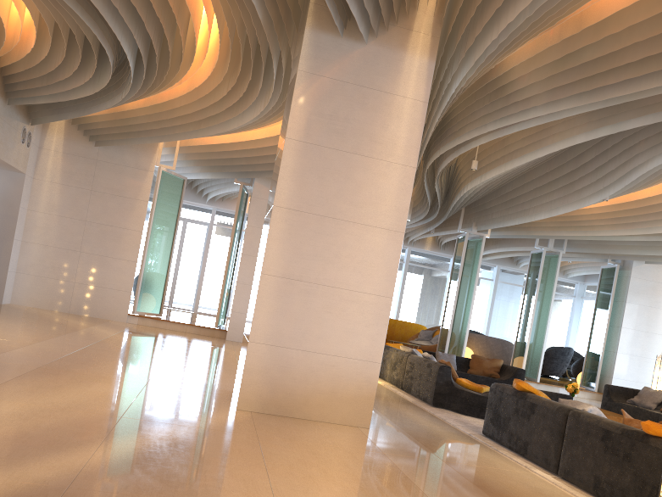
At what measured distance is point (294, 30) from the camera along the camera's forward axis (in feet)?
27.1

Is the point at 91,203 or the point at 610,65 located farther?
the point at 91,203

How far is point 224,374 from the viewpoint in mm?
9518

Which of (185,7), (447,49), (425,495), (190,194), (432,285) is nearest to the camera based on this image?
(425,495)

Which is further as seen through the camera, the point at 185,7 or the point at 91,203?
the point at 91,203

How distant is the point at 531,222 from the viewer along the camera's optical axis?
1663cm

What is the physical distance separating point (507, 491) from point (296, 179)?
3.38 meters

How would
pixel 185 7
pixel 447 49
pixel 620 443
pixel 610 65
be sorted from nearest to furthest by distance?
pixel 620 443
pixel 610 65
pixel 447 49
pixel 185 7

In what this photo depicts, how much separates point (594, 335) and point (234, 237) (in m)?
9.27

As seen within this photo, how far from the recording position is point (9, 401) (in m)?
5.45

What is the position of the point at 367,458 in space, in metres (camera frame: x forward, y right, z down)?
(5.47, 0.27, 1.56)

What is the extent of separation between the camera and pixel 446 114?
10.4 m

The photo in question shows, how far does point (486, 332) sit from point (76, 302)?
45.1ft

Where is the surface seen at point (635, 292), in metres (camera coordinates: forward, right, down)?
(17.73, 7.40, 1.04)

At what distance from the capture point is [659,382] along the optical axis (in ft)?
45.5

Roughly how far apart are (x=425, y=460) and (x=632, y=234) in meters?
9.99

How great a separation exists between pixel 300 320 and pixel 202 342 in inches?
311

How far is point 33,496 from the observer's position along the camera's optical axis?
11.0ft

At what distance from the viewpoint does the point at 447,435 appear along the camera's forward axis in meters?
7.38

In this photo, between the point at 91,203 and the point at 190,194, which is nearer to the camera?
the point at 91,203

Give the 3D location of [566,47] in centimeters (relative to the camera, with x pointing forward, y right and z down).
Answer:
(722, 225, -192)

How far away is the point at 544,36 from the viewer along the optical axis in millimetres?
7464

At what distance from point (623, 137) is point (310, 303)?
4.97 m
